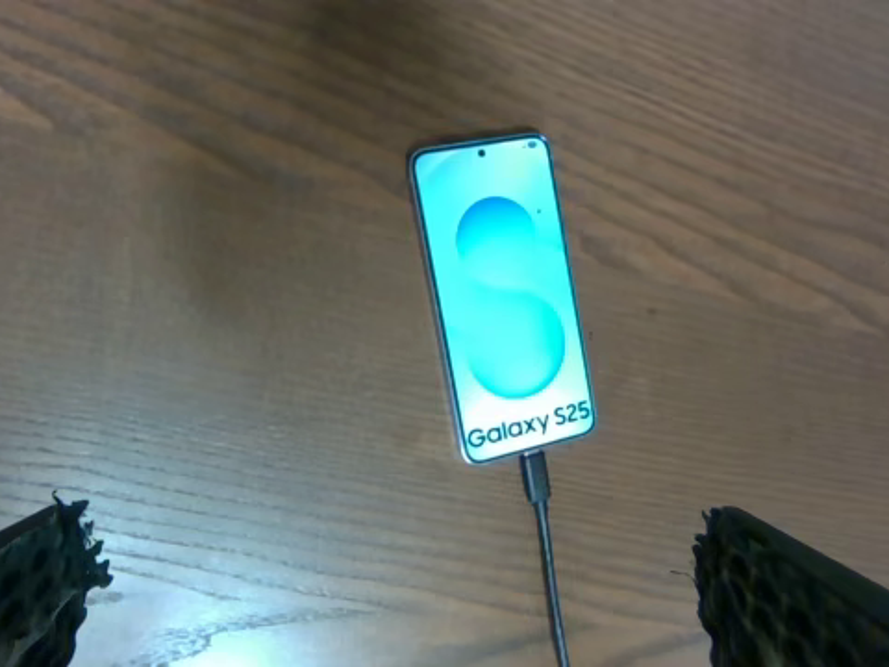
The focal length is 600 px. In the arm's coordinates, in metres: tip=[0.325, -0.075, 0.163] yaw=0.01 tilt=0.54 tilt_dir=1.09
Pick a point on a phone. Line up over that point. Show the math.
Phone: at (484, 184)
Spot straight below the gripper: (269, 415)
Offset right in the picture ~ 0.094 m
Offset up in the picture ~ 0.105 m
Picture right, in the arm's axes = (cos(yaw), sin(yaw)) = (cos(0.01), sin(0.01)) = (1.000, 0.010)
Picture up, in the arm's axes = (-sin(yaw), cos(yaw)) = (-0.010, 1.000)
Move = offset right * picture right + offset up * picture up = 0.094 * (1.000, 0.010) + 0.105 * (-0.010, 1.000) = (0.093, 0.106) m
Target = tip + move = (0.325, -0.075) + (0.093, 0.106) = (0.418, 0.031) m
Distance to move = sqrt(0.093**2 + 0.106**2) = 0.141 m
Lined up already (within 0.02 m)? 0.141 >= 0.02, so no
